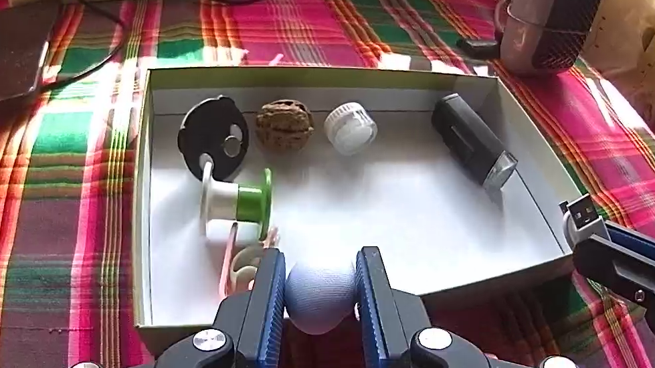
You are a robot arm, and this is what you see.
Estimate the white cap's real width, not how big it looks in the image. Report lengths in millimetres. Approx. 28 mm
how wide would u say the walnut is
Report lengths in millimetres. Approx. 32 mm
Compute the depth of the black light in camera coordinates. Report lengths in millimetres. Approx. 244 mm
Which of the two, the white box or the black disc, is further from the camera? The white box
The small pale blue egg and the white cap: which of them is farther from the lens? The white cap
